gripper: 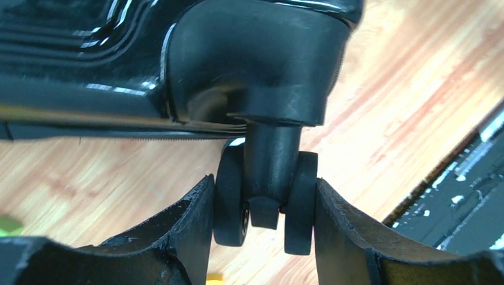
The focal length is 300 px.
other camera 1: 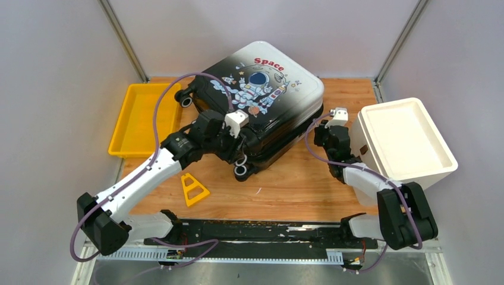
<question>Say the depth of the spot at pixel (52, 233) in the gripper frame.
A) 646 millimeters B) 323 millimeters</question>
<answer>B)</answer>
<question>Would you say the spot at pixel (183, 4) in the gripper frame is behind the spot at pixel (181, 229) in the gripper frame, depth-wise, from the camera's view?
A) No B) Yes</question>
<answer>B)</answer>
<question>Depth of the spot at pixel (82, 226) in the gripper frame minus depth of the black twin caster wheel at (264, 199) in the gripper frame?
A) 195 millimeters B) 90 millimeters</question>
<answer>A)</answer>
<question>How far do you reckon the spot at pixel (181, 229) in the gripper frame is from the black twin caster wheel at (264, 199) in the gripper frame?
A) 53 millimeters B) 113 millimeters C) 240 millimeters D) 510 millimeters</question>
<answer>A)</answer>
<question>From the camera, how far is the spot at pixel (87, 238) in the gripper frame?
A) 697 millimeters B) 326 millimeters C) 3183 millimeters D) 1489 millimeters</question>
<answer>B)</answer>
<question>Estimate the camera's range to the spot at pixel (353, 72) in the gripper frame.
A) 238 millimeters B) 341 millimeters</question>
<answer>B)</answer>
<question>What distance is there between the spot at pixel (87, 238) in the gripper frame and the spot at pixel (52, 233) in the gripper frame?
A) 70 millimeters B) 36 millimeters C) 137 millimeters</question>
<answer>B)</answer>
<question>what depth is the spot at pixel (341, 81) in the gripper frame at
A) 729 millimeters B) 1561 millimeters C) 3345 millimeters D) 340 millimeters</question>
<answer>D)</answer>
